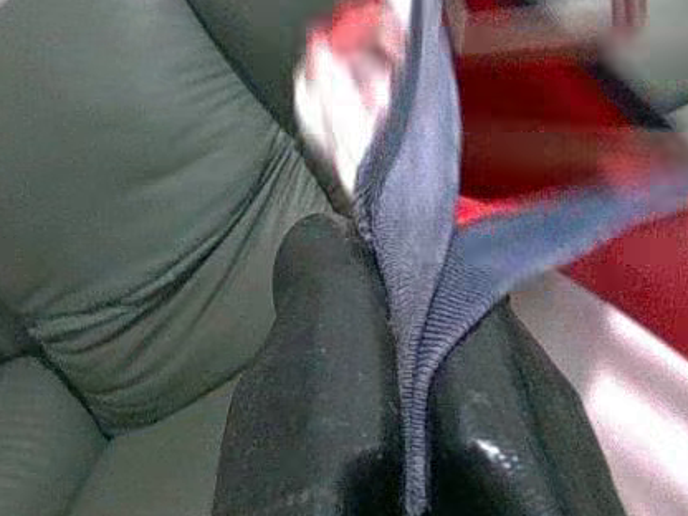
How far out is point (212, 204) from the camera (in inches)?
33.84

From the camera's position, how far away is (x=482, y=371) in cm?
6.3

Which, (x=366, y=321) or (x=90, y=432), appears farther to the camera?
(x=90, y=432)

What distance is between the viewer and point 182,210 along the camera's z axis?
85.7 cm

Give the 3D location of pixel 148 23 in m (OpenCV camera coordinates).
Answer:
(-0.242, -0.289, 0.810)

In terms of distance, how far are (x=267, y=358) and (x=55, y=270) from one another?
0.912m

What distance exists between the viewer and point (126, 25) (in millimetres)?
807

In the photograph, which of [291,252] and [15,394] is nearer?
[291,252]

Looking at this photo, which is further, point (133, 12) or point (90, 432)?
point (90, 432)

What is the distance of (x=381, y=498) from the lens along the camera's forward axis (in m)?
0.058

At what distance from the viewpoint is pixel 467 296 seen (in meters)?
0.069

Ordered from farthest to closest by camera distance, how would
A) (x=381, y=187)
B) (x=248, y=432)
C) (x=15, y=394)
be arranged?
(x=15, y=394) > (x=381, y=187) > (x=248, y=432)

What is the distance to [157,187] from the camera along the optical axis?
0.848 m

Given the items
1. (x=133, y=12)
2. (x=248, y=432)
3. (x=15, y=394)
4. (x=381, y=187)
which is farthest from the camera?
(x=15, y=394)

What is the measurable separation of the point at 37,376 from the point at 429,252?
106.0 cm

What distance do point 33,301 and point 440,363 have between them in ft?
3.175

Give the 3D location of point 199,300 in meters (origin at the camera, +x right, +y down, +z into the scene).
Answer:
(-0.190, 0.054, 0.886)

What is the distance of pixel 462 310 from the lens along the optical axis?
68 mm

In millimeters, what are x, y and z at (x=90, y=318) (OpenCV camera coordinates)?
(-341, 80, 907)

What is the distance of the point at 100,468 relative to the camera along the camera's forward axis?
3.115 feet

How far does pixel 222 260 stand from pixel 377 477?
83.6 cm

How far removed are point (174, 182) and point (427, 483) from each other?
2.702 feet
